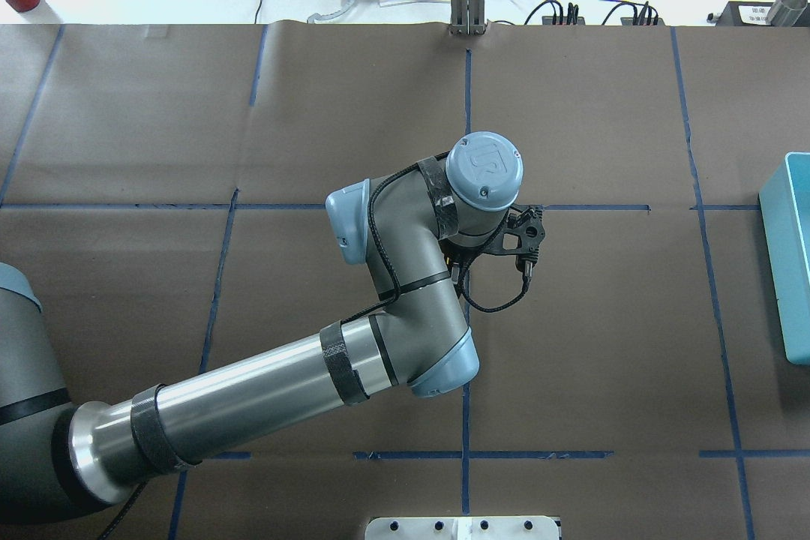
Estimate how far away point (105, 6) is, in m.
1.191
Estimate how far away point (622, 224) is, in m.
0.890
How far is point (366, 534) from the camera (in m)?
0.709
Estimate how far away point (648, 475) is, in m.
0.751
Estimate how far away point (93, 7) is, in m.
1.194
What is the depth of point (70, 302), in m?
0.828
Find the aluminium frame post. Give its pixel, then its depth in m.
(467, 17), 0.992 m
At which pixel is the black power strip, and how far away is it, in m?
(546, 13), 1.184 m
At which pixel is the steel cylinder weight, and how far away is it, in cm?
(782, 13), 107.6 cm
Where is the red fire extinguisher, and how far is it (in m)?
(19, 5), 1.179 m
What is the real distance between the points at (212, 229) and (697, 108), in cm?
89.2
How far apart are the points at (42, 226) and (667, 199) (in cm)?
105.7
